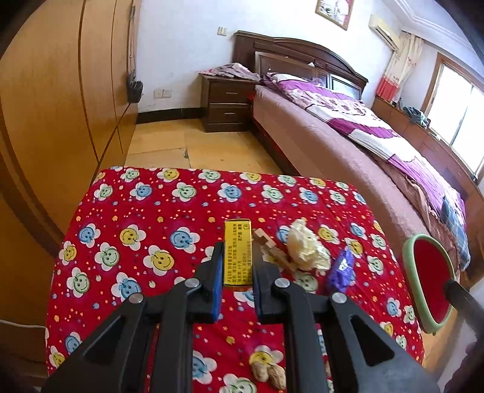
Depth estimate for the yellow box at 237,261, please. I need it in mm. Roughly 100 mm from the viewpoint.
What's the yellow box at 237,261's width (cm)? The yellow box at 237,261: about 1.5 cm.
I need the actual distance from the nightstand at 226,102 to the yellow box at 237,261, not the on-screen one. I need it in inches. Straight line: 62.6 in.
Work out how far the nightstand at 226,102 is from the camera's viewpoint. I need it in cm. Looks like 143.3 cm.
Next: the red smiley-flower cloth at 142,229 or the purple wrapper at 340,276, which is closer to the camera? The purple wrapper, it seems.
